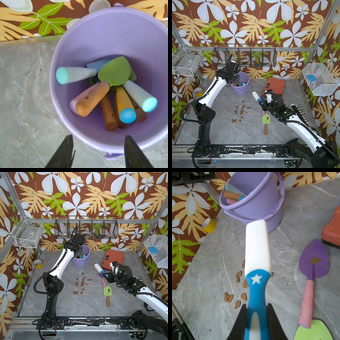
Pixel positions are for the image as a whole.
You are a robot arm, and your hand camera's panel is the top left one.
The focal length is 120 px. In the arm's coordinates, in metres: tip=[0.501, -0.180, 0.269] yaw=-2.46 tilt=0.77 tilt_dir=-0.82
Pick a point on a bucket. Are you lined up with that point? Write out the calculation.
Bucket: at (112, 33)
Where the gripper would land if lowered straight down: (102, 129)
Offset right in the picture ≈ 0.024 m
Offset up in the picture ≈ 0.166 m
Picture right, in the arm's axes = (cos(yaw), sin(yaw)) = (cos(-2.46), sin(-2.46)) = (-0.777, -0.630)
Picture up, in the arm's axes = (-sin(yaw), cos(yaw)) = (0.630, -0.777)
Move = offset right × picture right + offset up × picture up = 0.024 × (-0.777, -0.630) + 0.166 × (0.630, -0.777) = (0.086, -0.144) m
Target = tip + move = (0.501, -0.180) + (0.086, -0.144) = (0.587, -0.324) m
Distance to move = √(0.086² + (-0.144)²) = 0.168 m
Lined up (within 0.02 m)? 0.168 ≥ 0.02, so no
